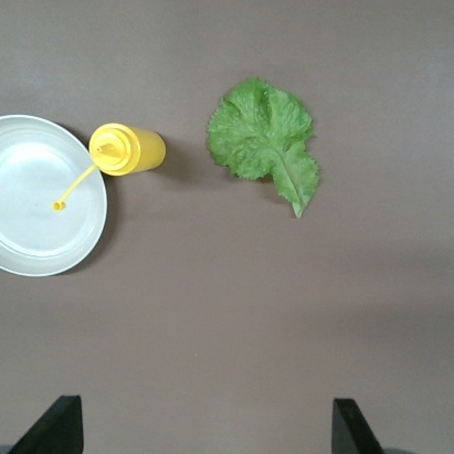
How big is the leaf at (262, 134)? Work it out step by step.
True size ≈ 14.4 cm
Endpoints: (219, 106), (319, 172)
Apparent size = √((319 − 219)² + (172 − 106)²) = 120 px
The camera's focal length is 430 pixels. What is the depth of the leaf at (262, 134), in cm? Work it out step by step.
Depth = focal length × true size ÷ apparent size = 430 × 14.4 ÷ 120 = 51.6 cm
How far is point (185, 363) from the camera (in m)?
0.59
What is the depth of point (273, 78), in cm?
50.8
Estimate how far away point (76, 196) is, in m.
0.54
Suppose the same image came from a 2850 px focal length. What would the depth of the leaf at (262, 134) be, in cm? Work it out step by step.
Depth = focal length × true size ÷ apparent size = 2850 × 14.4 ÷ 120 = 342.0 cm
